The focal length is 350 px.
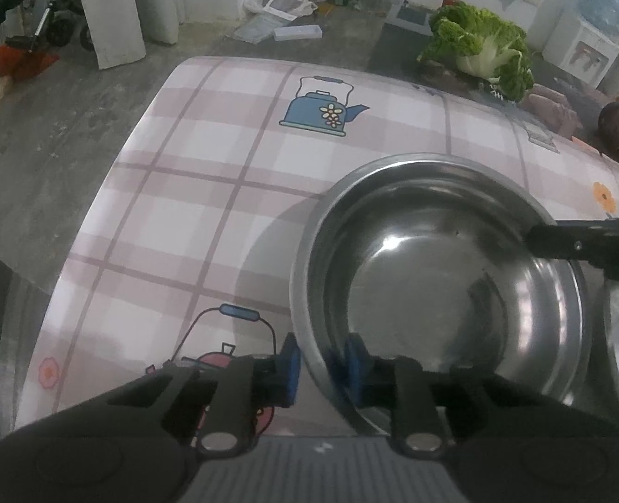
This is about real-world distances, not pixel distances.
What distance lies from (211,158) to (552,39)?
193.7 cm

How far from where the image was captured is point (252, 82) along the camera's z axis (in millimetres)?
280

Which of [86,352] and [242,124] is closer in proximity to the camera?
[86,352]

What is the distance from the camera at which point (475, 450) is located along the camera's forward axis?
52 millimetres

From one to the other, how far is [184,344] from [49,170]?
3.473 ft

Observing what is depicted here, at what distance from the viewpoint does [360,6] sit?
1326 millimetres

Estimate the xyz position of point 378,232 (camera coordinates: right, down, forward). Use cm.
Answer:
(3.9, -1.1, 19.3)

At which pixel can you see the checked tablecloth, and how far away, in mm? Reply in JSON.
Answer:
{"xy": [208, 185], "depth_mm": 227}

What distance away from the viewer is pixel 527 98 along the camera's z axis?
0.399 metres

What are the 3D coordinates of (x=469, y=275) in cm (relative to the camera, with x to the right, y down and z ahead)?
(9.5, 1.4, 19.0)

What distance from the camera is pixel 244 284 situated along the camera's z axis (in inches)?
7.71

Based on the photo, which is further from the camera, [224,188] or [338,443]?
[224,188]

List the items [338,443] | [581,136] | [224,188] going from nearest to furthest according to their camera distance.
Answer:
[338,443] → [224,188] → [581,136]

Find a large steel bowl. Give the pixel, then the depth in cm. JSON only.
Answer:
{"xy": [440, 278], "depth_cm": 19.1}

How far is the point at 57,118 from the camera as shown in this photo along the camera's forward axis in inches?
37.89

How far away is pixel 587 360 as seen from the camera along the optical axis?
0.136 m

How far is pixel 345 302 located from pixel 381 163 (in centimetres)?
7.7

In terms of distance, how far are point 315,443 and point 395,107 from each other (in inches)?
10.92

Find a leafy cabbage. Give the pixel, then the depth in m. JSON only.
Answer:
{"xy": [481, 46], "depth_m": 0.344}

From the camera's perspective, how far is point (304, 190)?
227mm
